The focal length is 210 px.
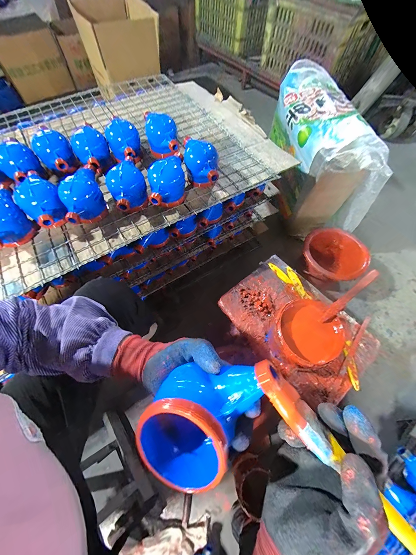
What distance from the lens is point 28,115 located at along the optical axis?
73.4 cm

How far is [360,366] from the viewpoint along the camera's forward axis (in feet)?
1.85

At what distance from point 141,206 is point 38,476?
1.565ft

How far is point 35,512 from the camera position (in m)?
0.20

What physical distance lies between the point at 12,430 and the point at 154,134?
681 mm

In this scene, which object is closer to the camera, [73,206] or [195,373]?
[195,373]

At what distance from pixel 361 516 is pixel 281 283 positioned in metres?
0.54

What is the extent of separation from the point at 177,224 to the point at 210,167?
160mm

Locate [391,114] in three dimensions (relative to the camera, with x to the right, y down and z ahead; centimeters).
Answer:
(114.0, -100.9, 131.8)

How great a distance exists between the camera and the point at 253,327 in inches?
23.23

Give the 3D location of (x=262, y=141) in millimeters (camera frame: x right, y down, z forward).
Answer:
(177, -439, 686)

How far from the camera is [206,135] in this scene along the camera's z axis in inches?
27.39

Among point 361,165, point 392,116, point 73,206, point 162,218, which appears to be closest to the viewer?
point 73,206

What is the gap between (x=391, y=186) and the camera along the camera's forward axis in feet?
3.54

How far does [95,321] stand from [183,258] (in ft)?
1.43

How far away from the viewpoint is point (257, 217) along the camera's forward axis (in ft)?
2.61

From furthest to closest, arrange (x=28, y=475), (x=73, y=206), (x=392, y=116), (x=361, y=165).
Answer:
(x=392, y=116)
(x=361, y=165)
(x=73, y=206)
(x=28, y=475)

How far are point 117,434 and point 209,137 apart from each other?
0.94m

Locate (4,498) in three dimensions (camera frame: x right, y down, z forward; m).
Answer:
(-0.179, 0.194, 0.187)

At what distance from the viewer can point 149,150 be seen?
0.63 m

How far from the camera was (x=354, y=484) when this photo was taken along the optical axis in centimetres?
15.4

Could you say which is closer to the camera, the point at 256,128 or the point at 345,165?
the point at 345,165
